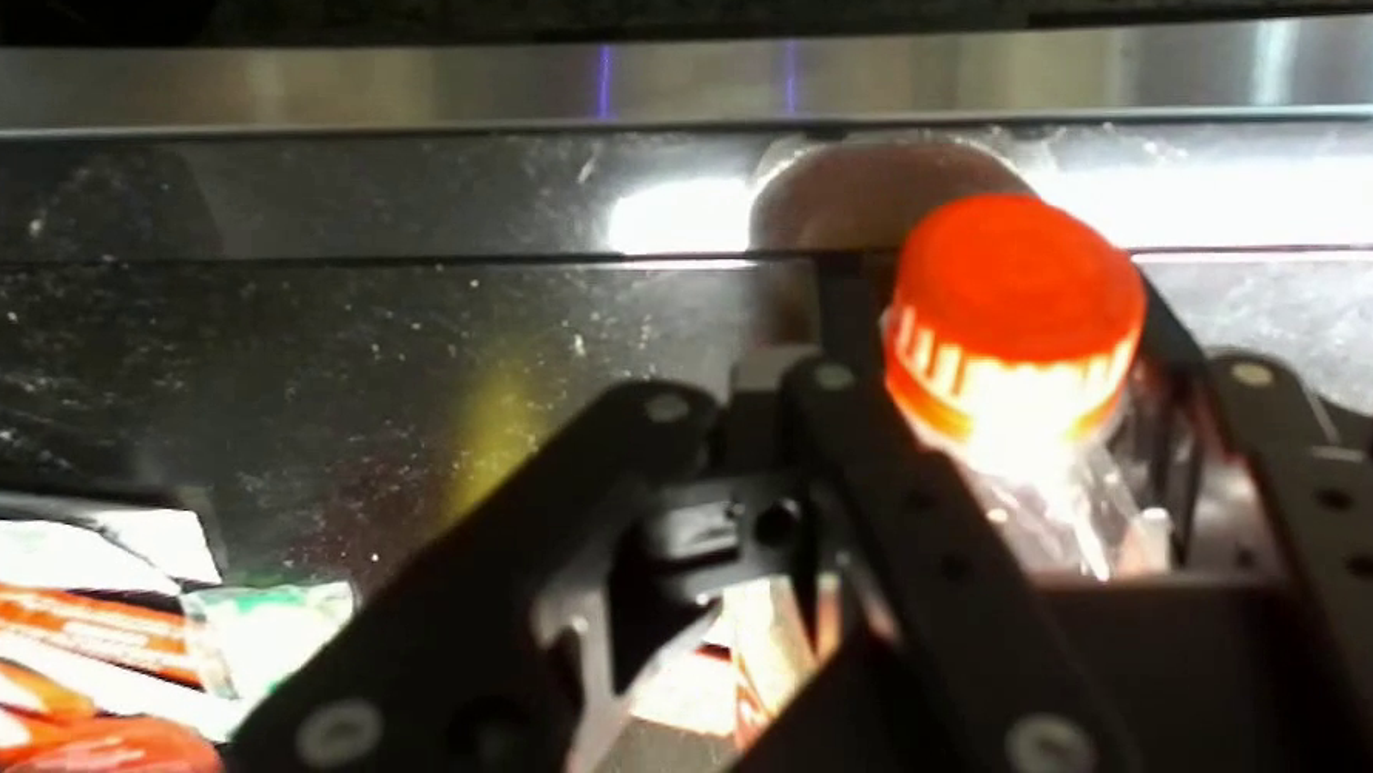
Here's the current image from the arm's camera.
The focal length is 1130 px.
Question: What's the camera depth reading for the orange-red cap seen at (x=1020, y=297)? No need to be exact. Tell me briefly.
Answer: Approximately 15 centimeters.

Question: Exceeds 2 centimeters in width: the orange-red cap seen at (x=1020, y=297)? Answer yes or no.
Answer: yes

